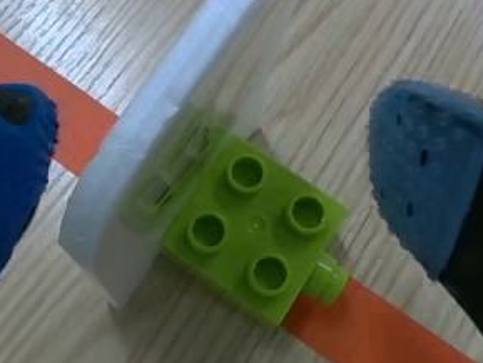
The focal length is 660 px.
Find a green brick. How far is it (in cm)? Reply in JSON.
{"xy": [253, 230], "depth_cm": 15.2}
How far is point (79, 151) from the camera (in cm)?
18.3
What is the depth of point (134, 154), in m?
0.09
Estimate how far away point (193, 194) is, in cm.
15.3
